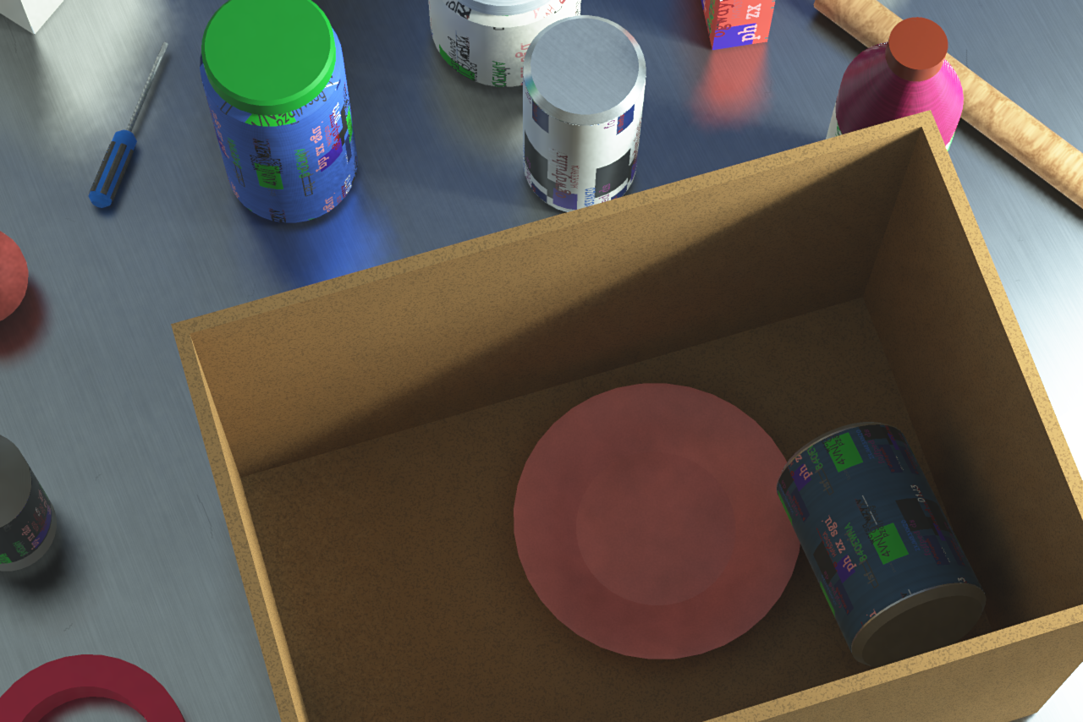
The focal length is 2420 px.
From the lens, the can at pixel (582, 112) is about 128 centimeters away.
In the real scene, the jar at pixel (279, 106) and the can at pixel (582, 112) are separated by 16 centimeters, point to point.
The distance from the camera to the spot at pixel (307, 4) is 127 centimeters.
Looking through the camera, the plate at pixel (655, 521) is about 132 centimeters away.
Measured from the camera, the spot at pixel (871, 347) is 136 centimeters away.
